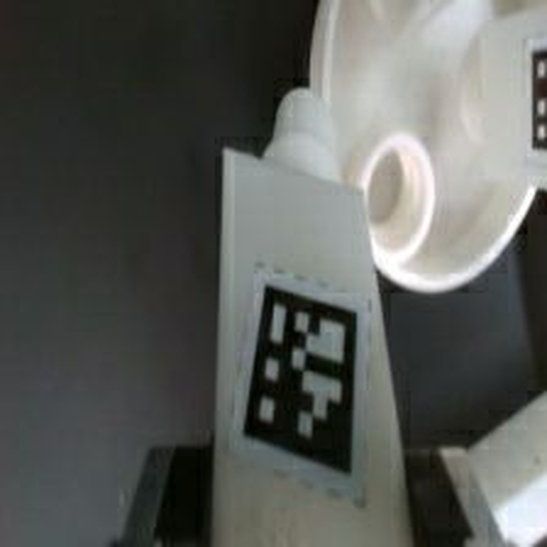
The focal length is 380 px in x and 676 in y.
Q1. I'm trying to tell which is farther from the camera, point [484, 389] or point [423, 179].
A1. Point [484, 389].

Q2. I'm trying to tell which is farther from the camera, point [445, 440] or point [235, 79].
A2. Point [445, 440].

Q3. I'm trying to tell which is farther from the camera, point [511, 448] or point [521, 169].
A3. Point [511, 448].

